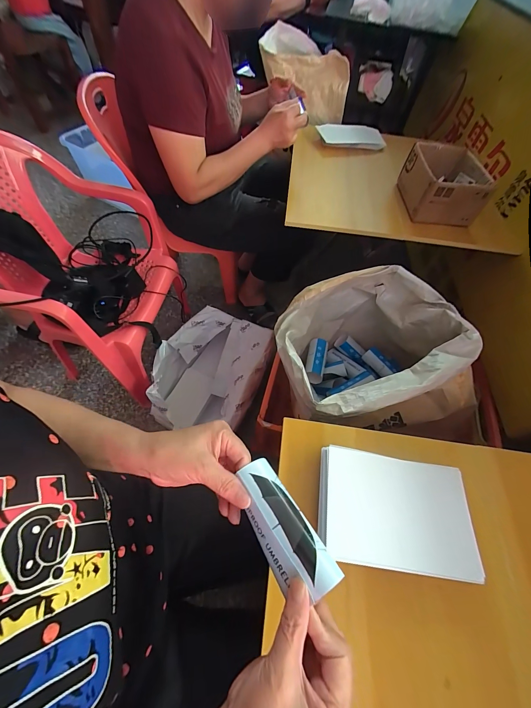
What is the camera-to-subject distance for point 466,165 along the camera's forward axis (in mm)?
773

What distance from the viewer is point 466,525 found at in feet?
1.15

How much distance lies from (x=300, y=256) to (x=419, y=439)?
0.76m

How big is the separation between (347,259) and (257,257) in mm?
323

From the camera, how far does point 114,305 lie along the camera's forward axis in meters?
0.82

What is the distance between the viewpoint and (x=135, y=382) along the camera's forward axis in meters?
0.87

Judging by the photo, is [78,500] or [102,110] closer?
[78,500]

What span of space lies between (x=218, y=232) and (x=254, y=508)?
865 mm

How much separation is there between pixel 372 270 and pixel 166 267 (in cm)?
64.3

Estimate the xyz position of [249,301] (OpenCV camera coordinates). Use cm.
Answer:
(-6.7, -22.6, 120.4)

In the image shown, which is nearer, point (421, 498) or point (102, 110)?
point (421, 498)

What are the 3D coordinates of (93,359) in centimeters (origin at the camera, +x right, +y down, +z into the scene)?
(-67.2, 2.3, 110.2)

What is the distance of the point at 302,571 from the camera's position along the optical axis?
0.23 m

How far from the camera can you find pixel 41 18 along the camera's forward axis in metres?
1.60

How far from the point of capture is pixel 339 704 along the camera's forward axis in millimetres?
186

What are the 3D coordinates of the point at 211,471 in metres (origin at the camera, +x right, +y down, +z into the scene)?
(-0.052, 0.113, 0.270)

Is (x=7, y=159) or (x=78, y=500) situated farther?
(x=7, y=159)

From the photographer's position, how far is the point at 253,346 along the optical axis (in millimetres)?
918

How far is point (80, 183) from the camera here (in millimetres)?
788

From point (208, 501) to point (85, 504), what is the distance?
0.24 m

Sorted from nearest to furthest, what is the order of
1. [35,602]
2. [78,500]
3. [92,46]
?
[35,602] → [78,500] → [92,46]

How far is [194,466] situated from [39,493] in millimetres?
116

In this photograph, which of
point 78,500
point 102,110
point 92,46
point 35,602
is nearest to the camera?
point 35,602
